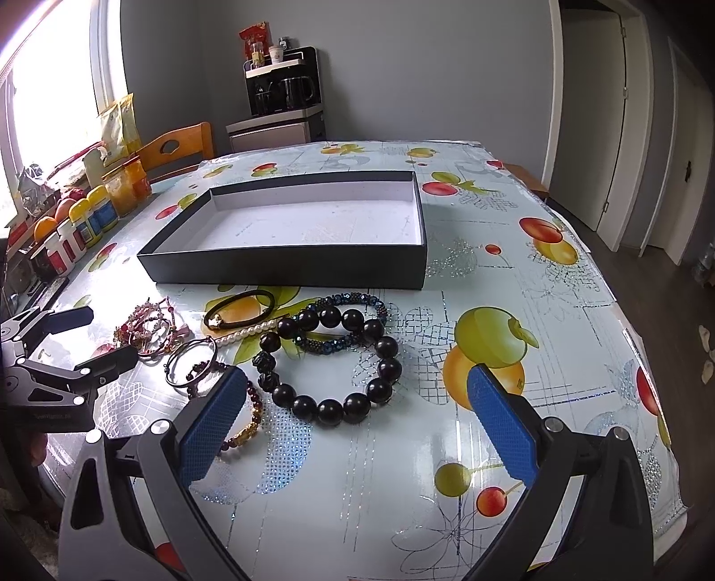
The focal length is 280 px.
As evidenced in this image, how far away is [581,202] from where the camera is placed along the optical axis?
1521 millimetres

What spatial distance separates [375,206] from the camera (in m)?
0.319

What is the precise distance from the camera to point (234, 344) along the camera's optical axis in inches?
7.38

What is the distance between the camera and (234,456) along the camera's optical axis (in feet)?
0.411

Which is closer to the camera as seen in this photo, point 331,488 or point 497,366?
point 331,488

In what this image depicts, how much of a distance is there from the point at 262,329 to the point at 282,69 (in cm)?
138.8

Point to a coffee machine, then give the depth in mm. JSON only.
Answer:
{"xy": [282, 98], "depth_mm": 1061}

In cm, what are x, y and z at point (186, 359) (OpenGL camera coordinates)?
(-12.8, -5.0, -17.8)

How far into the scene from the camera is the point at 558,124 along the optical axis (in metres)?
0.994

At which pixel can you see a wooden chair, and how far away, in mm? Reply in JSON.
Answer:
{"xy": [174, 152], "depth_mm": 712}

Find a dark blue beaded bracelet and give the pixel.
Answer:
[325, 346]

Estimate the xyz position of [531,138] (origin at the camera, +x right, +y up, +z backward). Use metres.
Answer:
(0.993, 0.865, -1.121)

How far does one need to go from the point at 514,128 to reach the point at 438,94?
46.0cm

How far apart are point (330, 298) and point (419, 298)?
0.068 metres

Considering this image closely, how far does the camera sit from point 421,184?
0.375 meters

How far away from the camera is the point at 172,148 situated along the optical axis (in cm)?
72.5

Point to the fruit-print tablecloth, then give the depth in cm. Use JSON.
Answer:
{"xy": [492, 268], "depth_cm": 22.5}

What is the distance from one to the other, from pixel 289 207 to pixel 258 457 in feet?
0.980

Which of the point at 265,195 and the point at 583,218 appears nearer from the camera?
the point at 265,195

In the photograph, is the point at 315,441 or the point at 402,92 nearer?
the point at 315,441

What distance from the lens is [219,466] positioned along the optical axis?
0.120 m
